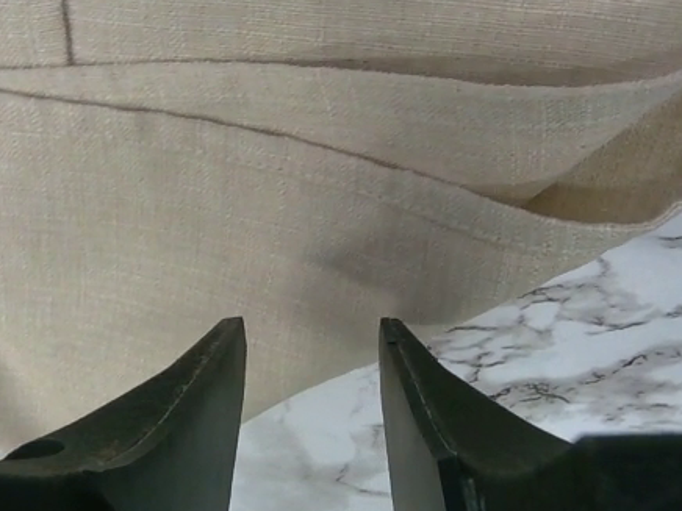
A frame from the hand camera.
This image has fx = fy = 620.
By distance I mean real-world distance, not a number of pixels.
Based on this photo, what's the distance between the spot at x=344, y=224 and the spot at x=58, y=83?
Answer: 8.8 centimeters
In this image, which is closer: the spot at x=391, y=249 or the spot at x=485, y=52?
Answer: The spot at x=485, y=52
The spot at x=272, y=127 vs the spot at x=459, y=403, which is nearer the lens?
Answer: The spot at x=459, y=403
How far is the spot at x=58, y=83 from me, looking through this camera?
Answer: 16.8 centimeters
How far does the spot at x=344, y=224 lie from the point of view of this shot?
Answer: 16.9 centimeters
How far off is the spot at x=83, y=191 from whoever took this picture?
Answer: 18.1 centimeters
